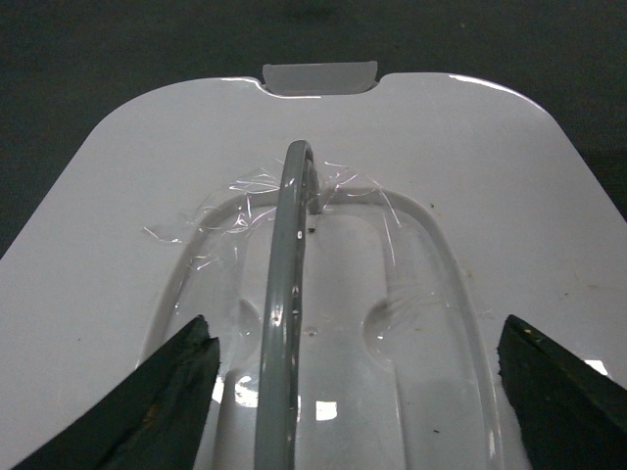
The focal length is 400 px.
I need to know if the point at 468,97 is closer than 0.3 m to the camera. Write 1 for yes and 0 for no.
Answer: 1
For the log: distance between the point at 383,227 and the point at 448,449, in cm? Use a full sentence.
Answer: The estimated distance from the point at 448,449 to the point at 383,227 is 7.7 cm.
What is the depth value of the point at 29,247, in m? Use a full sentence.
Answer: The point at 29,247 lies at roughly 0.150 m from the camera.
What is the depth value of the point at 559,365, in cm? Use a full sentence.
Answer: The camera sees the point at 559,365 at a depth of 7.7 cm.
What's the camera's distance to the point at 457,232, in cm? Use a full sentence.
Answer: The distance from the camera to the point at 457,232 is 14.6 cm.
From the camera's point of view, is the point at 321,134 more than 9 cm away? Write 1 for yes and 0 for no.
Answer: 1
